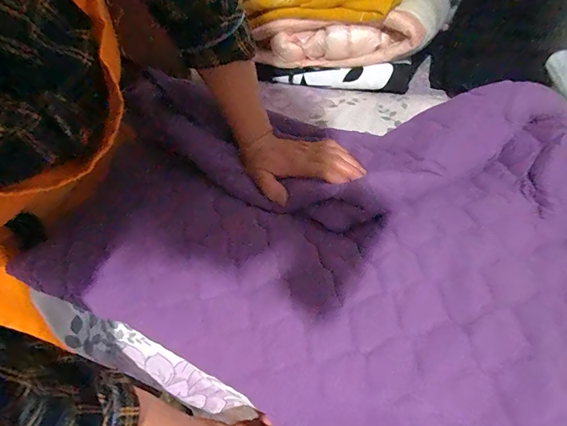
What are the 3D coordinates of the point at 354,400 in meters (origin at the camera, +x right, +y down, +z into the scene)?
(0.061, 0.161, 0.309)

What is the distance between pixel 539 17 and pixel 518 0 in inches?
1.98

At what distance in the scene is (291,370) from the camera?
0.320 m

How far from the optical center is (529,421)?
0.822 feet

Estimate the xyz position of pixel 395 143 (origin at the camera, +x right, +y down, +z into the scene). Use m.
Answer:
(0.132, -0.081, 0.413)

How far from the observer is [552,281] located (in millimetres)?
305

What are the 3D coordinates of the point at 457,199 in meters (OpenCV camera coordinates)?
(0.180, -0.014, 0.367)

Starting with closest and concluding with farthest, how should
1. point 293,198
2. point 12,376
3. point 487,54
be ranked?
1. point 12,376
2. point 293,198
3. point 487,54

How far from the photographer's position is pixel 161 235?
0.398m

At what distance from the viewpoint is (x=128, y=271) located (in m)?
0.365

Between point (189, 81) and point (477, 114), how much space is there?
0.336m

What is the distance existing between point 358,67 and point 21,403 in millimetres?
596

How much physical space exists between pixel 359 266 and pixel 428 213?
0.093 meters

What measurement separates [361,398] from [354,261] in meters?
0.118

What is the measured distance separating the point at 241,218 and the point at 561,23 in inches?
27.49

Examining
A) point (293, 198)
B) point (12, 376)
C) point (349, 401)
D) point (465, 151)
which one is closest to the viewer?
point (12, 376)

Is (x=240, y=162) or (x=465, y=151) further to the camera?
(x=240, y=162)

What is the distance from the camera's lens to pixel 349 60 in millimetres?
586

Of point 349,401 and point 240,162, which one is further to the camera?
point 240,162

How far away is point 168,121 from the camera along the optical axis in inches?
17.92

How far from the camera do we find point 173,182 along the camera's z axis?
0.444m

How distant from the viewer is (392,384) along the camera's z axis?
0.297 meters

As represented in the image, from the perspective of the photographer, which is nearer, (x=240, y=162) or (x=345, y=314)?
(x=345, y=314)
